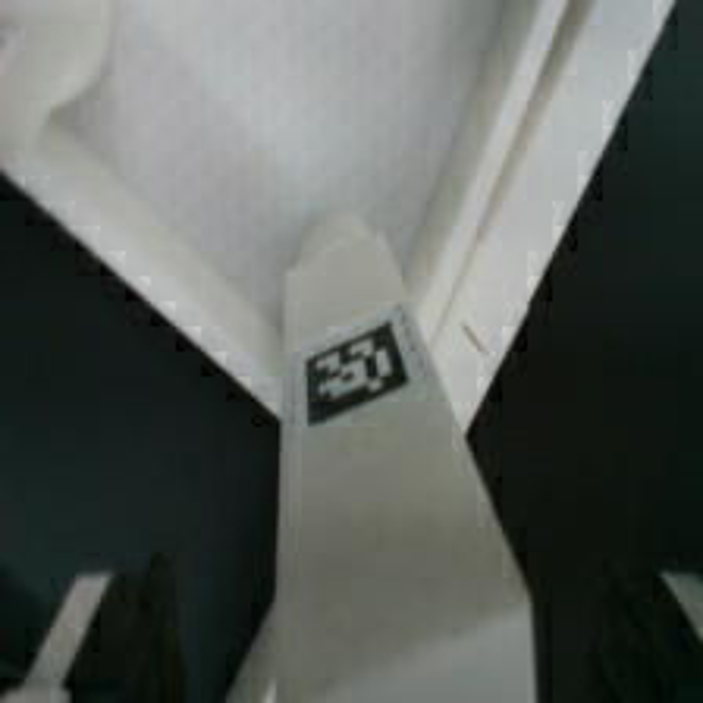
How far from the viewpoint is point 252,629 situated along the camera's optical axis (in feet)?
0.69

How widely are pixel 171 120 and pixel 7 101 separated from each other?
56 mm

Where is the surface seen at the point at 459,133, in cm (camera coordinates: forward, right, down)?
(17.0, 3.5, -4.1)

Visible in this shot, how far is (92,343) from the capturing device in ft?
0.58

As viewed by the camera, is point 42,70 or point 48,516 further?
point 48,516

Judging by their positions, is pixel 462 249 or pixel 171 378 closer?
pixel 462 249

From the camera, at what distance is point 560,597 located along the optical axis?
0.23 m

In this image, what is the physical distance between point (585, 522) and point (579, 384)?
39 millimetres

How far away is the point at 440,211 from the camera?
164 millimetres

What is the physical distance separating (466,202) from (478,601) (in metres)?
0.10

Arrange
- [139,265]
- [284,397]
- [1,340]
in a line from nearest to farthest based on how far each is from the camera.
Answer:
[284,397] < [139,265] < [1,340]

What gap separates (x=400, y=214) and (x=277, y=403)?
0.192 feet

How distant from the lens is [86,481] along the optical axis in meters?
0.19

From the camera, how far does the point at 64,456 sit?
186mm

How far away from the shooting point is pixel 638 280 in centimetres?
19.8

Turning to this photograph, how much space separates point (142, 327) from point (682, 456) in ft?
0.74

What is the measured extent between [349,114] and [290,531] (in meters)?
0.11

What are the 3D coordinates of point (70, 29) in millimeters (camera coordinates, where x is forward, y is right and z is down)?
(125, -72, -45)

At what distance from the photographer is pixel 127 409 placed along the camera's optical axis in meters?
0.18

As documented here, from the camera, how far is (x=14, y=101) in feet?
0.38

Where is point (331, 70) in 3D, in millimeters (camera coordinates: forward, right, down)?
(167, -9, -52)

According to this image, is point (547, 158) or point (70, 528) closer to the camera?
point (547, 158)

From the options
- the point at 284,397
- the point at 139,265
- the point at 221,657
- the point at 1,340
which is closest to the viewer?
the point at 284,397
